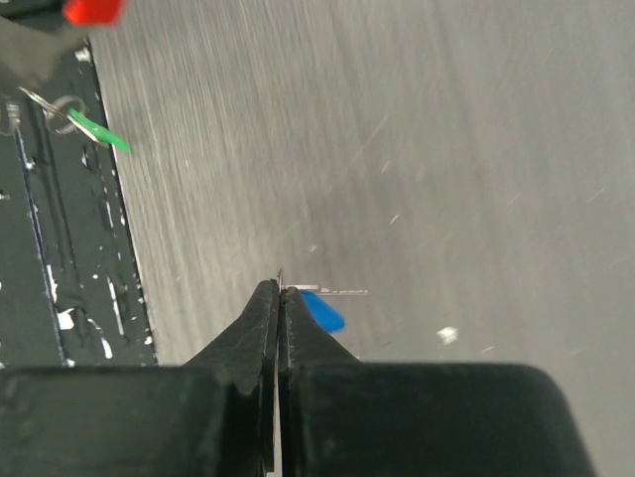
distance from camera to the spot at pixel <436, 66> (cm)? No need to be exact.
28
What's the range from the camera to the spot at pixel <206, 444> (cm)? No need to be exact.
3
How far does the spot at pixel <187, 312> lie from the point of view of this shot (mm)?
277
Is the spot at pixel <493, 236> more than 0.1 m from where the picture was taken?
yep
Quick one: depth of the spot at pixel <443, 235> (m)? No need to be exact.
0.28
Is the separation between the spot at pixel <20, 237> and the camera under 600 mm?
yep
